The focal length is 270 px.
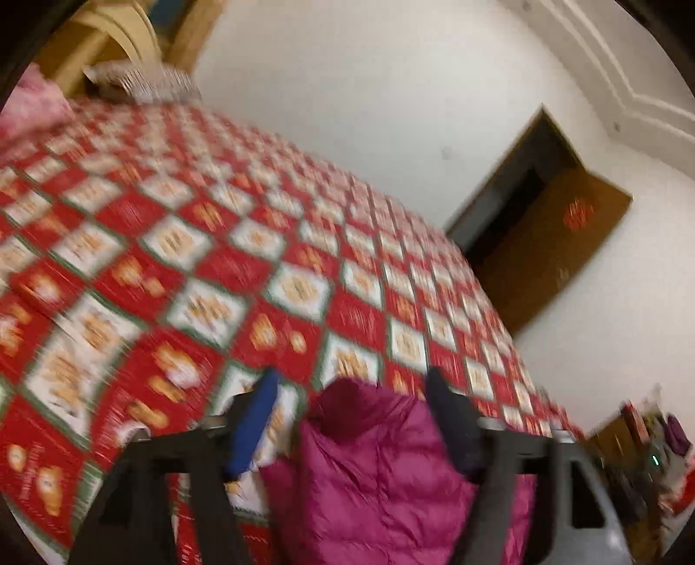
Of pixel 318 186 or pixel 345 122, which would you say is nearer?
pixel 318 186

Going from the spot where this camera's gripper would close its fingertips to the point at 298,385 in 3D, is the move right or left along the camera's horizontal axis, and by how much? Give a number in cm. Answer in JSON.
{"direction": "left", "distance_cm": 5.3}

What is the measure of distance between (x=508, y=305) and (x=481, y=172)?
4.006 feet

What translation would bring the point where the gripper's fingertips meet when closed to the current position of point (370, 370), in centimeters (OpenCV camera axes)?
(2.5, 5.1, 20.3)

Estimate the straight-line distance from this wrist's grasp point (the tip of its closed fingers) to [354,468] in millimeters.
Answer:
126

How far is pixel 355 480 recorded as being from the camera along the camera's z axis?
190mm

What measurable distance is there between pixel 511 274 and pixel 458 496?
254.8 centimetres

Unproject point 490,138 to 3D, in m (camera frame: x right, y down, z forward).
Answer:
(1.116, -1.301, 1.647)

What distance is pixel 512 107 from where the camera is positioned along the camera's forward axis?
1447mm

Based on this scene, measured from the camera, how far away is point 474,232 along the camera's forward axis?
386.0 cm

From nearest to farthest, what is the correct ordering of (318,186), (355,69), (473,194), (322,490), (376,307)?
1. (322,490)
2. (376,307)
3. (318,186)
4. (355,69)
5. (473,194)

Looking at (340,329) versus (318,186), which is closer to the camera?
(340,329)

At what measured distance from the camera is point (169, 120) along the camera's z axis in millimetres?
574

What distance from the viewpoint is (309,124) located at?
153.6cm

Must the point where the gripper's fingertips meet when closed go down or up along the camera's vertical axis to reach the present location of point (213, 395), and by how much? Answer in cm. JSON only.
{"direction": "down", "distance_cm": 4.8}

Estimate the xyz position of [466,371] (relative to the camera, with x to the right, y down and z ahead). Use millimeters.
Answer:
(214, 129, 455)

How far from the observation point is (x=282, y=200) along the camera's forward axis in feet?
1.81

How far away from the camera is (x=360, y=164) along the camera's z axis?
5.794 ft

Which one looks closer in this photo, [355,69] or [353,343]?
[353,343]

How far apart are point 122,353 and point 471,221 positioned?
14.196 feet

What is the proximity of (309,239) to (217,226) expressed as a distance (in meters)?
0.17

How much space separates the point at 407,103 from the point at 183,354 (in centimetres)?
200.0

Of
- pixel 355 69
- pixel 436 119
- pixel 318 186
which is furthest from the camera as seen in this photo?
pixel 436 119

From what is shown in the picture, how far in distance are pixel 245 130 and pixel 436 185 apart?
1.53 metres

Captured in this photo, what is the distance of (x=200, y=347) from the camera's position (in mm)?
229

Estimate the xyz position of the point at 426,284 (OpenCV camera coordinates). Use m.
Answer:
(0.184, -0.042, 0.638)

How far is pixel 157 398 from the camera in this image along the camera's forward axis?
0.561 ft
